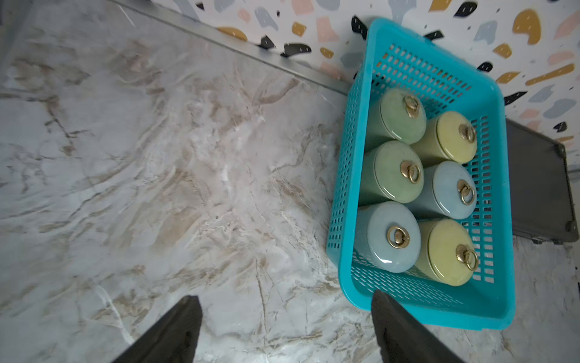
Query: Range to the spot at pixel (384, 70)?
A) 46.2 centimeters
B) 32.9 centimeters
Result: B) 32.9 centimeters
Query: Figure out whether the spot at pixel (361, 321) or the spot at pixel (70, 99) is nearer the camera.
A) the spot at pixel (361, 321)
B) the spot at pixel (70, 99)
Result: B) the spot at pixel (70, 99)
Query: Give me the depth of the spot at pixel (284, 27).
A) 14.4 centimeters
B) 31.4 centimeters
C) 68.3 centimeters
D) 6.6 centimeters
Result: B) 31.4 centimeters
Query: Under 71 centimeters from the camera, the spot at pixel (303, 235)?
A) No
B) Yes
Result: B) Yes
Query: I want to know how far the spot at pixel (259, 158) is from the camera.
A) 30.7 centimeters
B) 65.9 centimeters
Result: A) 30.7 centimeters
